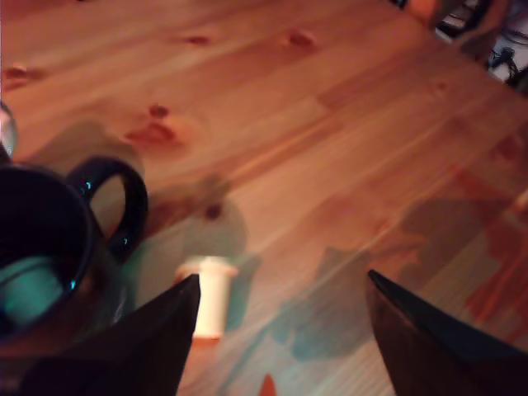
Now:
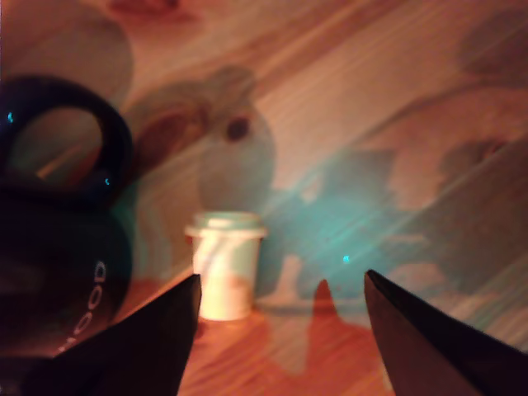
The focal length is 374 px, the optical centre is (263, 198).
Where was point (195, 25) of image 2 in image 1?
[185, 149]
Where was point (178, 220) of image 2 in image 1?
[169, 270]
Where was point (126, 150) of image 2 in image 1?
[138, 216]
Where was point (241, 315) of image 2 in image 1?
[217, 333]
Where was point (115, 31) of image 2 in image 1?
[129, 150]
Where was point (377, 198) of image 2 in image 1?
[312, 257]
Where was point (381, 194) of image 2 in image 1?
[315, 254]
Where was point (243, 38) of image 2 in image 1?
[218, 157]
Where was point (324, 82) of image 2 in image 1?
[272, 184]
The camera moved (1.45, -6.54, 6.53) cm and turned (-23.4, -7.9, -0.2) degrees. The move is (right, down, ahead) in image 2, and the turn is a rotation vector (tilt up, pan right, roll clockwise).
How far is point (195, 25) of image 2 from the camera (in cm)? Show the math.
In image 1: (185, 149)
Lens distortion: small
Without the rotation = (185, 149) rotated by (23.4, 7.9, 0.2) degrees = (231, -23)
Shift in y = -23 − 25 = -48 px
Pixels from centre = -23 − 198 = -221 px
Depth = (focal length × move down − pixels from centre × move ahead) / shift = (374 × (-6.54) − (-221) × 6.53) / (-48) = (-2445.96 − (-1443.13)) / (-48) = -1002.83 / (-48) = 20.9 cm
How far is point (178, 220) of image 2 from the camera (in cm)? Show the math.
In image 1: (169, 270)
Lens distortion: small
Without the rotation = (169, 270) rotated by (23.4, 7.9, 0.2) degrees = (223, 115)
Shift in y = 115 − 220 = -105 px
Pixels from centre = 115 − 198 = -83 px
Depth = (focal length × move down − pixels from centre × move ahead) / shift = (374 × (-6.54) − (-83) × 6.53) / (-105) = (-2445.96 − (-541.99)) / (-105) = -1903.97 / (-105) = 18.1 cm
